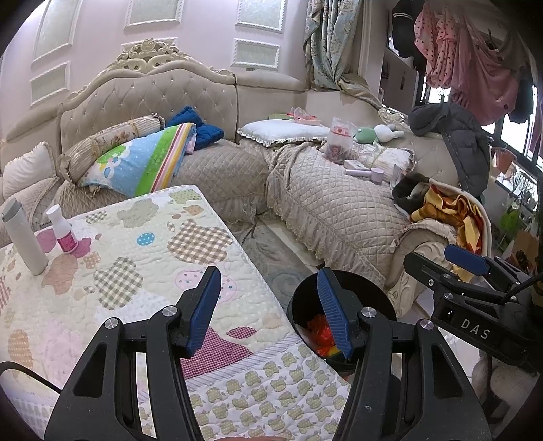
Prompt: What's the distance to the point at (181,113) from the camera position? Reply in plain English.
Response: The camera is 1.214m from the point at (181,113).

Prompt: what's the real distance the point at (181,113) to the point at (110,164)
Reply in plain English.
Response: Best guess: 0.672m.

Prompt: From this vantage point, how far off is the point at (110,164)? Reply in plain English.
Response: The camera is 0.766m from the point at (110,164).

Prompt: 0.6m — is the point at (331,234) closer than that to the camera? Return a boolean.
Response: false

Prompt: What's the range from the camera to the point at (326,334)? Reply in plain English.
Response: That's 0.368m.

